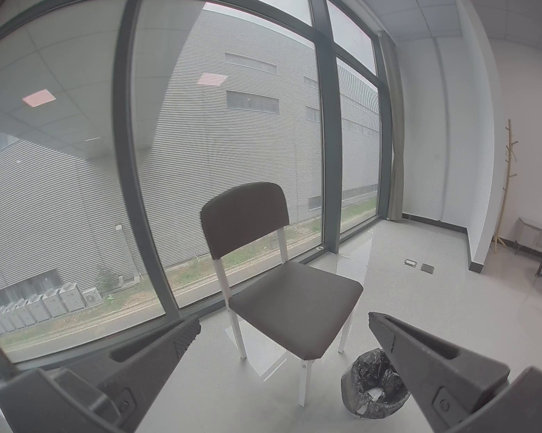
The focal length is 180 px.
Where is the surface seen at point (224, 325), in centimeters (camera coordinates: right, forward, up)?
(-28.5, 94.8, -65.0)

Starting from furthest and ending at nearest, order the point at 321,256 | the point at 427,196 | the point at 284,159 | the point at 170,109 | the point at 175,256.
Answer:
the point at 427,196 > the point at 321,256 > the point at 284,159 > the point at 175,256 > the point at 170,109

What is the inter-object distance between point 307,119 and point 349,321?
57.26 inches

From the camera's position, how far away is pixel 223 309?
3.520 ft

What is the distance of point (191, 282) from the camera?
1.02 meters

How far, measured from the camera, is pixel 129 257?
764mm

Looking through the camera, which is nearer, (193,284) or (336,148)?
(193,284)

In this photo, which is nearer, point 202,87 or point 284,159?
point 202,87

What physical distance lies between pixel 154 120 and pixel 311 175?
3.999 feet

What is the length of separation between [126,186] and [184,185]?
314 mm

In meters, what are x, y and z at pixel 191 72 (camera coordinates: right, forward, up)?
(-0.433, 0.781, 0.784)

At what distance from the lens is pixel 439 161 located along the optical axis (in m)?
1.94

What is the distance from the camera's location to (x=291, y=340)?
0.41 metres

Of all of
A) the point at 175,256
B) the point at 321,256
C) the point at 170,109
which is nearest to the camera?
the point at 170,109

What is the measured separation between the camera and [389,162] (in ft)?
7.60

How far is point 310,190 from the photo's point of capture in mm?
1542

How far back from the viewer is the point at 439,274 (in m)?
1.13

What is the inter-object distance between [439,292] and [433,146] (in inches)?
86.23

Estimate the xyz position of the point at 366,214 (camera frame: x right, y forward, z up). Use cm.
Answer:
(136.5, 237.3, 3.8)

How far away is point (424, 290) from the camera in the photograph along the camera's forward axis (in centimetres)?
100.8

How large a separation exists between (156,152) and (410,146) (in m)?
3.14

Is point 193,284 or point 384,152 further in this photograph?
point 384,152

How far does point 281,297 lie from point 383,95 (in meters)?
3.02
